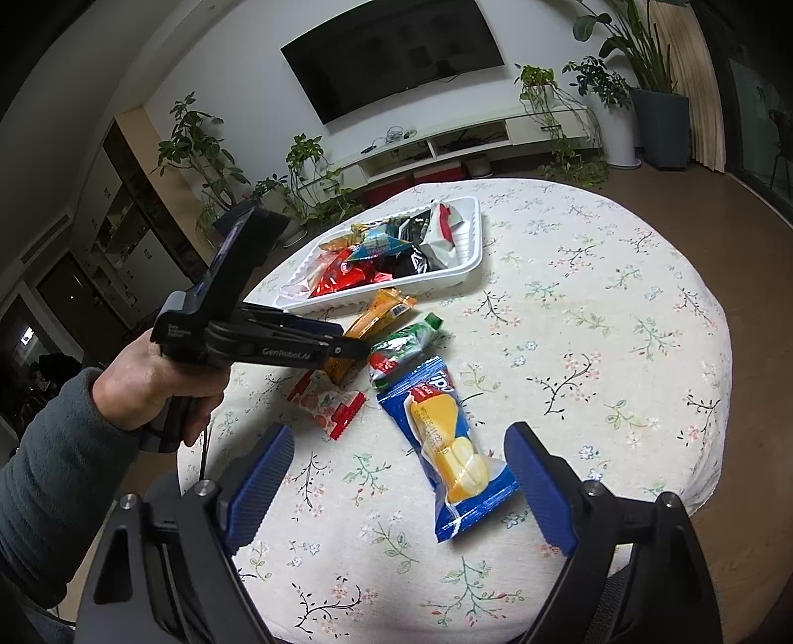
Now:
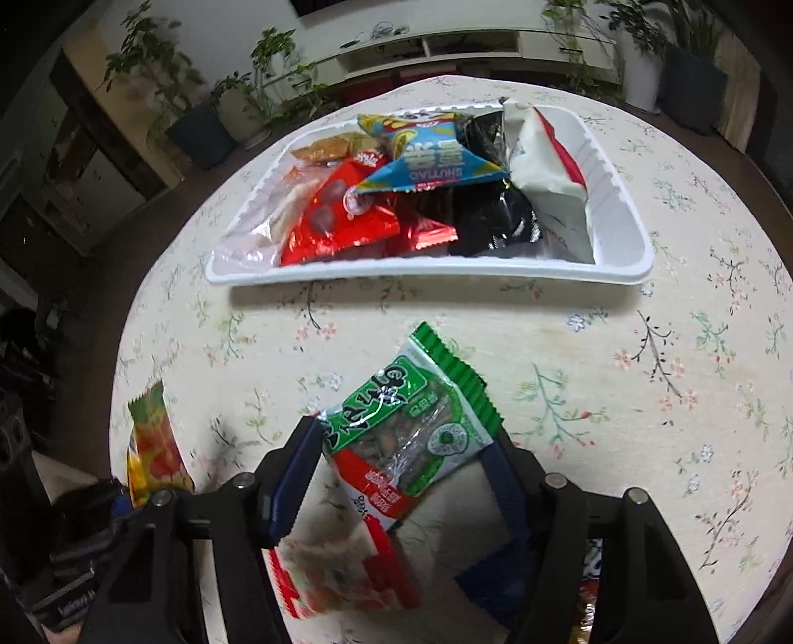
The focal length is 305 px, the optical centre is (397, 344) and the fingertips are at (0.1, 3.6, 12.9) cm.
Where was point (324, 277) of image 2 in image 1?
[331, 299]
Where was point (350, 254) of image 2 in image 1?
[342, 289]
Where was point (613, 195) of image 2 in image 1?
[471, 239]
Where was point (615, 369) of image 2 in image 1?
[463, 317]
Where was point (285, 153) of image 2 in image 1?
[316, 247]
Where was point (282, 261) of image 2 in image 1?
[313, 295]
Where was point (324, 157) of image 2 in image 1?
[336, 249]
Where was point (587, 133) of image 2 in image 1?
[476, 208]
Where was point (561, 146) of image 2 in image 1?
[445, 222]
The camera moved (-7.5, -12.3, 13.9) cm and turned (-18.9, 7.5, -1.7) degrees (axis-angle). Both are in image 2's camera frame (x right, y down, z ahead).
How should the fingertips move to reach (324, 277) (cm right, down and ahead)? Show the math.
In image 1: (331, 299)
Lens distortion: small
With the camera's turn undone = (331, 299) rotated by (18.9, -7.5, 1.7) degrees = (280, 179)
Parallax in y = 179 - 277 = -98 px
Pixels from centre = 179 - 344 = -165 px
Depth = (focal length × move down - pixels from centre × move ahead) / parallax = (305 × (-12.3) - (-165) × 13.9) / (-98) = (-3751.5 - (-2293.5)) / (-98) = -1458 / (-98) = 14.9 cm
Right of the camera ≈ -3.7 cm
Down from the camera ≈ -3.4 cm
Offset = (right, down, depth) - fingertips = (-3.7, -3.4, 14.9) - (0.1, 3.6, 12.9) = (-3.8, -7.0, 2.0) cm
Would closing now pinch that exact spot? no
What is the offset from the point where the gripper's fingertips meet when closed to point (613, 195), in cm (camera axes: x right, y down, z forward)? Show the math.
In image 1: (471, 239)
Lens distortion: too large to triangulate
Depth by eye ≈ 12.8 cm
Right of the camera ≈ 12.6 cm
Down from the camera ≈ -8.7 cm
Offset = (right, down, depth) - fingertips = (12.6, -8.7, 12.8) - (0.1, 3.6, 12.9) = (12.5, -12.3, -0.1) cm
Would closing now pinch that exact spot? no
